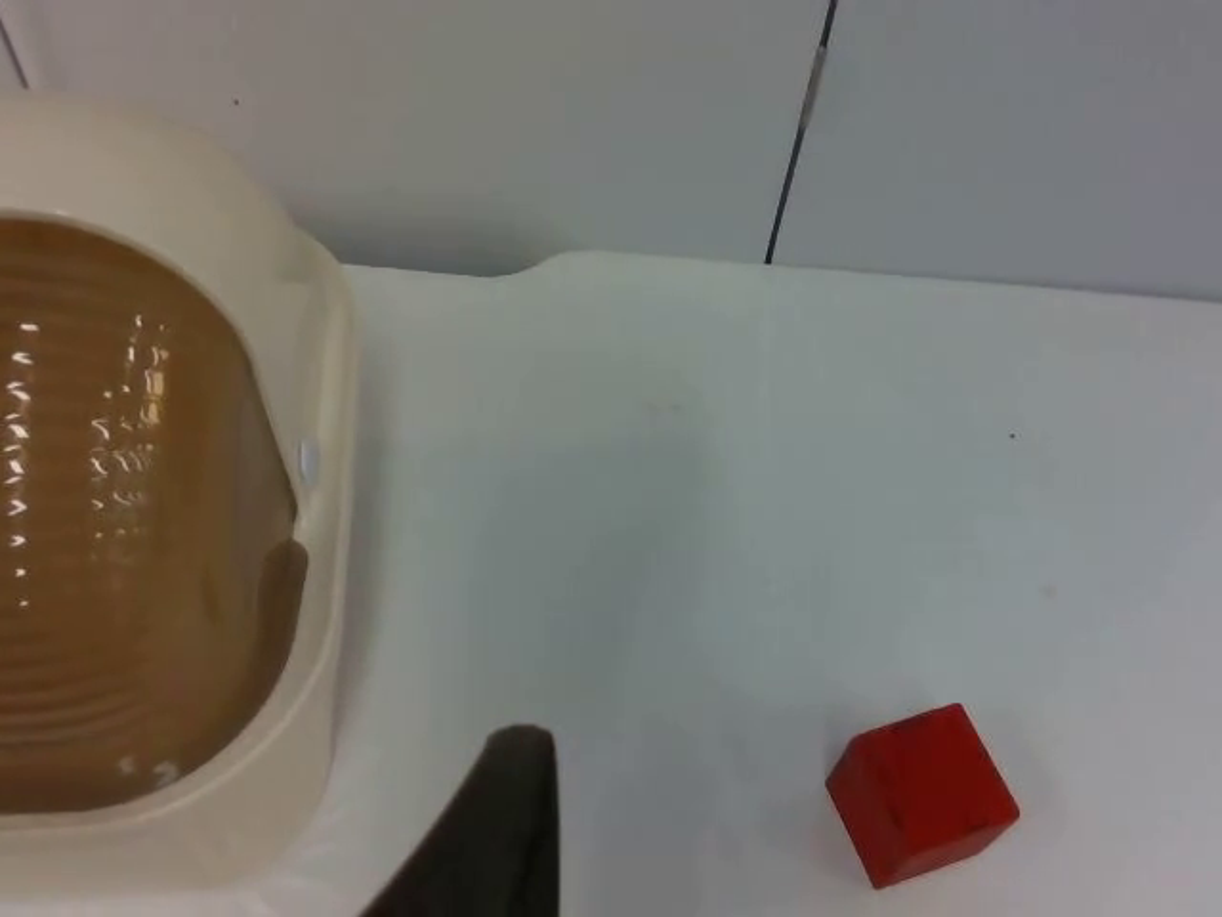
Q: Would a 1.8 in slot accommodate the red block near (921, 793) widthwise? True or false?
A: false
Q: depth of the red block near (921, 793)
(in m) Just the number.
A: 0.451
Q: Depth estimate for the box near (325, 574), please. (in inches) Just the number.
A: 15.4
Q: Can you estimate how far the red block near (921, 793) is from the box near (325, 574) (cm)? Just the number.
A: 24.1
